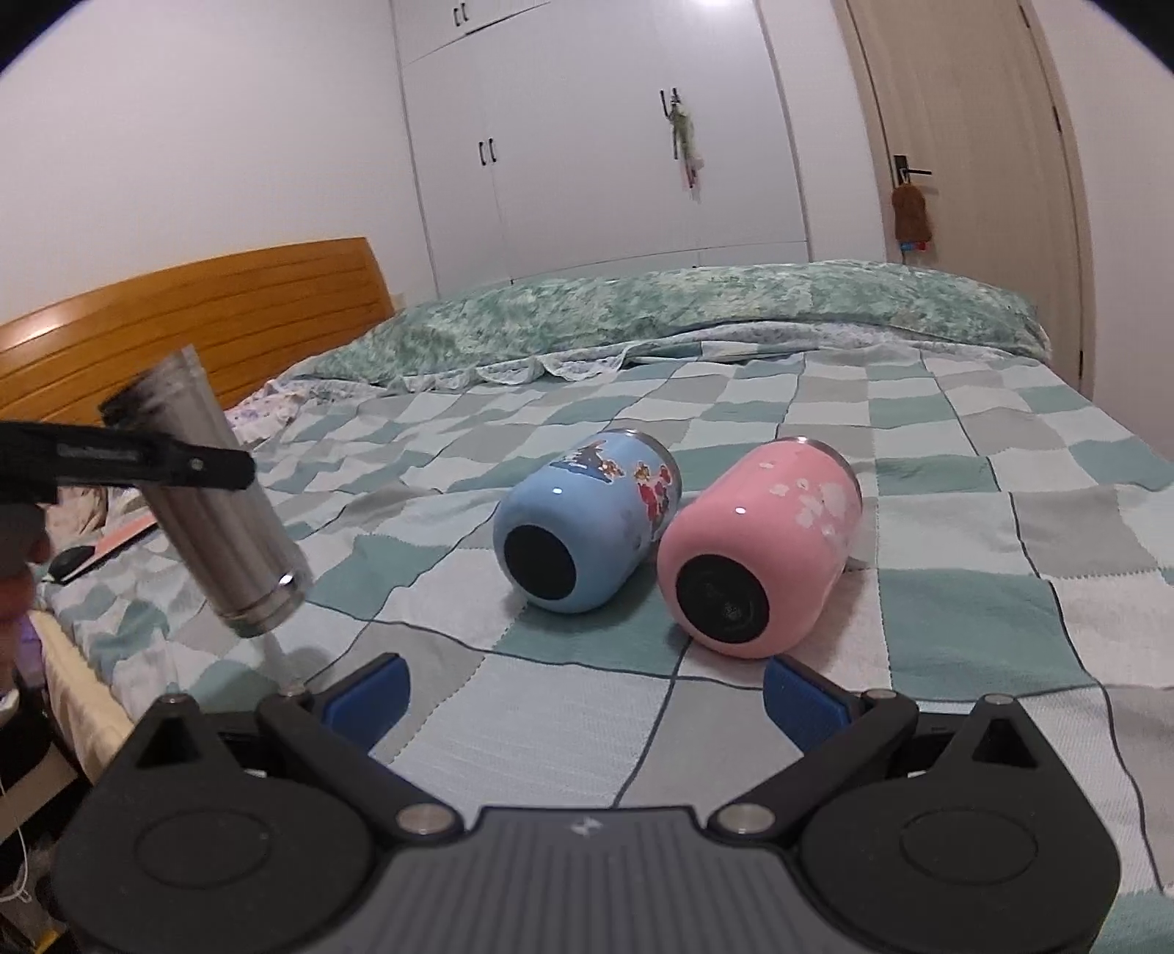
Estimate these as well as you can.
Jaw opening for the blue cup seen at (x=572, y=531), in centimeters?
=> 7.4 centimeters.
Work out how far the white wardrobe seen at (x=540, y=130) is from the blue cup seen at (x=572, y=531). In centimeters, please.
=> 232.9 centimeters.
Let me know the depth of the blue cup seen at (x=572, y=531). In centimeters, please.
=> 27.4 centimeters.
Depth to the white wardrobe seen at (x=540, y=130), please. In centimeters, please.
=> 186.5 centimeters.
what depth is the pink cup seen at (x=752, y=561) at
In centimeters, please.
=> 21.5 centimeters.
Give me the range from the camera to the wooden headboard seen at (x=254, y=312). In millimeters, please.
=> 1457 millimeters.
